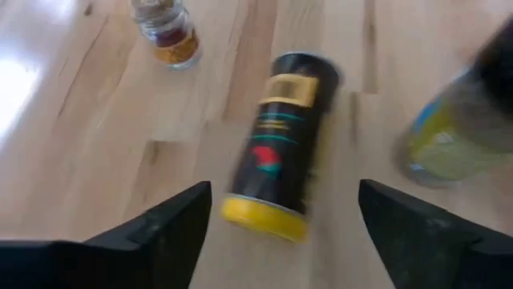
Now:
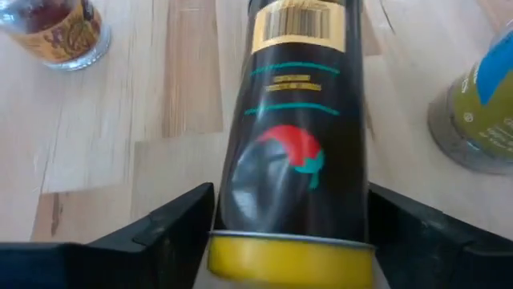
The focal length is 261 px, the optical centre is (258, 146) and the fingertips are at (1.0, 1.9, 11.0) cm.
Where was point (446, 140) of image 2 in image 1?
[401, 161]
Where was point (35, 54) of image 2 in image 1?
[159, 57]
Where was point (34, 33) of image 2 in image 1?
[163, 47]
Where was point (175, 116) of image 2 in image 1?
[232, 108]
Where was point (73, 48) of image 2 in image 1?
[181, 57]
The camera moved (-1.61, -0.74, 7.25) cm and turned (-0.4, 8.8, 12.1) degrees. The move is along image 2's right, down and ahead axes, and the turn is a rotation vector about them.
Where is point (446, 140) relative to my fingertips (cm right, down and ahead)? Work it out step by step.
Same point in image 1: (401, 161)
Lens distortion: small
Without the rotation = (401, 161) rotated by (0.4, -8.8, -12.1) degrees = (353, 134)
Disparity in x = 353 − 446 = -93 px
Pixels from centre = 353 − 258 = 95 px
Depth = (focal length × move right − pixels from centre × move ahead) ÷ disparity = (261 × (-1.61) − 95 × 7.25) ÷ (-93) = (-420.21 − 688.75) ÷ (-93) = -1108.96 ÷ (-93) = 11.9 cm
Right of the camera = (x − centre x) × depth ÷ focal length = (446 − 258) × 11.9 ÷ 261 = 8.6 cm
Down from the camera = (y − centre y) × depth ÷ focal length = (140 − 146) × 11.9 ÷ 261 = -0.3 cm
Offset = (right, down, depth) − fingertips = (8.6, -0.3, 11.9) − (1.0, 1.9, 11.0) = (7.6, -2.2, 0.9) cm
Is that point where the fingertips would close? no
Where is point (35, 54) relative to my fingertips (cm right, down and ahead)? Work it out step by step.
Same point in image 1: (159, 57)
Lens distortion: small
Without the rotation = (159, 57) rotated by (0.4, -8.8, -12.1) degrees = (91, 77)
Disparity in x = 91 − 35 = 56 px
Pixels from centre = 91 − 258 = -167 px
Depth = (focal length × move right − pixels from centre × move ahead) ÷ disparity = (261 × (-1.61) − (-167) × 7.25) ÷ 56 = (-420.21 − (-1210.75)) ÷ 56 = 790.54 ÷ 56 = 14.1 cm
Right of the camera ≈ -12.2 cm
Down from the camera ≈ -5.1 cm
Offset = (right, down, depth) − fingertips = (-12.2, -5.1, 14.1) − (1.0, 1.9, 11.0) = (-13.2, -7.0, 3.1) cm
Is that point where the fingertips would close? no
